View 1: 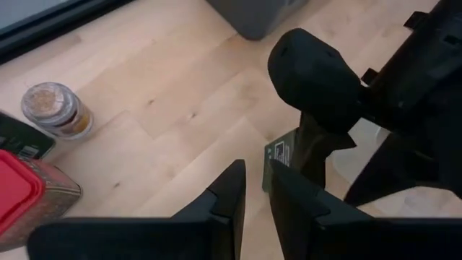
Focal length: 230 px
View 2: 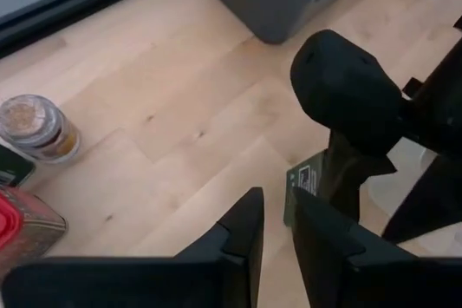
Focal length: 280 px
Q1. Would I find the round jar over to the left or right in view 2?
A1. left

